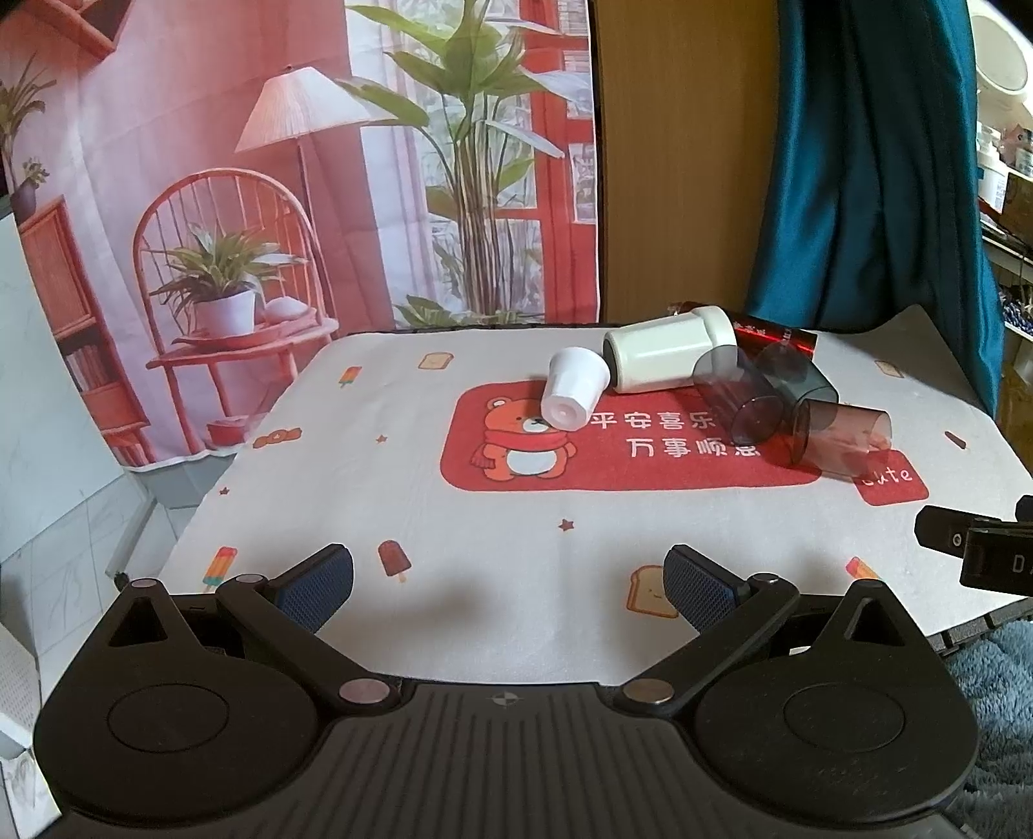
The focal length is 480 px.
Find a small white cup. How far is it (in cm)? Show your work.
Location: (575, 395)
Opposite edges: (566, 431), (584, 347)
Apparent size = √((584 - 566)² + (431 - 347)²) = 86 px
True size ≈ 8.5 cm
Depth = focal length · true size / apparent size = 480 · 8.5 / 86 = 47.4 cm
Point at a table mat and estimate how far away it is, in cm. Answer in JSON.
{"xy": [452, 536], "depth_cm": 37.1}
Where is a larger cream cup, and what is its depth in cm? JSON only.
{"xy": [669, 359], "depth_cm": 47.3}
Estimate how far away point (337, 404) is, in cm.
53.8
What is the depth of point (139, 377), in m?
0.810
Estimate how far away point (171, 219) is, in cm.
64.3
